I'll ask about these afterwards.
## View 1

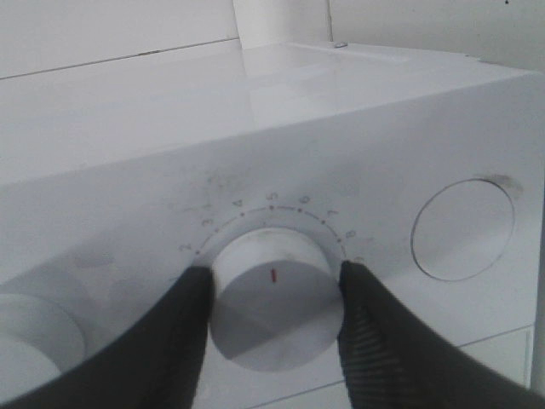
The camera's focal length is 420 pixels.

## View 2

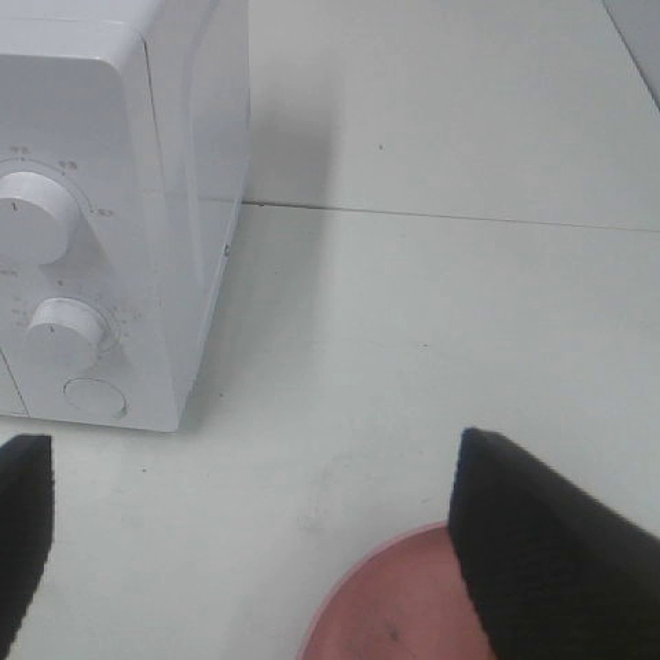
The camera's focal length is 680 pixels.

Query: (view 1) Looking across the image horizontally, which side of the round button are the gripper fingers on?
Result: left
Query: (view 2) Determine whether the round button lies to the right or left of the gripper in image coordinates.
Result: left
